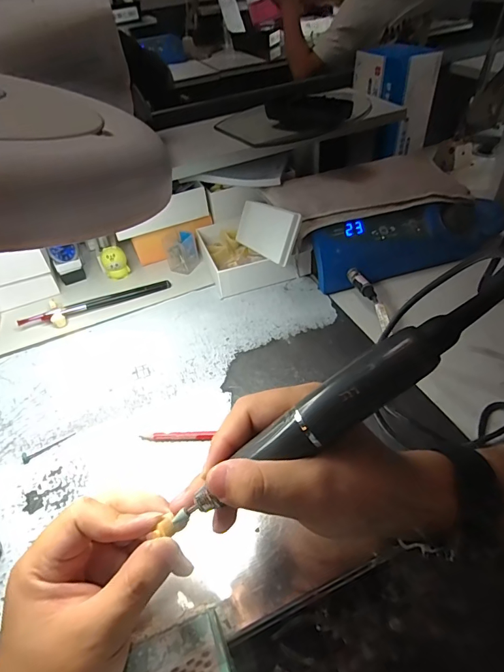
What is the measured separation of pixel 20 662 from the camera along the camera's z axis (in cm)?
19.5

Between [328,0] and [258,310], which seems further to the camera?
[328,0]

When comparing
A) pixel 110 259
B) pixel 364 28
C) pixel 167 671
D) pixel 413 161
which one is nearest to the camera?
pixel 167 671

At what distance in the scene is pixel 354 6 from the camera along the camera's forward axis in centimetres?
122.9

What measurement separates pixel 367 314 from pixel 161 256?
1.005 feet

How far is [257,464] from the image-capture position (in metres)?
0.198

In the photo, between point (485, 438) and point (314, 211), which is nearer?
point (485, 438)

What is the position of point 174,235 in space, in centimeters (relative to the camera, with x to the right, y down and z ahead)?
(-11.0, -14.4, 57.6)

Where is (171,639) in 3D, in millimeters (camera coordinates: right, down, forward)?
(-52, 195, 258)

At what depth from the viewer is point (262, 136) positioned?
61.4 cm

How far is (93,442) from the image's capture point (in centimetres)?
38.0

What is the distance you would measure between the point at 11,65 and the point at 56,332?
322 mm

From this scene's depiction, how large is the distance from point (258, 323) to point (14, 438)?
0.912ft

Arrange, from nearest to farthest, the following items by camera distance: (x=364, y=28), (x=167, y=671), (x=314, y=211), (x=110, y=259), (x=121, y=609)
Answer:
1. (x=121, y=609)
2. (x=167, y=671)
3. (x=314, y=211)
4. (x=110, y=259)
5. (x=364, y=28)

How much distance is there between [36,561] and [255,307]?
346 millimetres

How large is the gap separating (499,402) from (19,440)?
1.490 ft

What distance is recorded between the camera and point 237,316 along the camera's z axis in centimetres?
49.0

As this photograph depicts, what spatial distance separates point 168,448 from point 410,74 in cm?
61.0

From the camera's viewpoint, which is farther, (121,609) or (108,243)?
(108,243)

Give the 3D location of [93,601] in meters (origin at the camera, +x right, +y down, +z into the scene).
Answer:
(-0.080, 0.133, 0.202)

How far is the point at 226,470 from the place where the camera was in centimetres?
19.9

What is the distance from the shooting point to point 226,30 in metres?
1.756

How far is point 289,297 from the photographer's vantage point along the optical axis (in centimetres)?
50.8
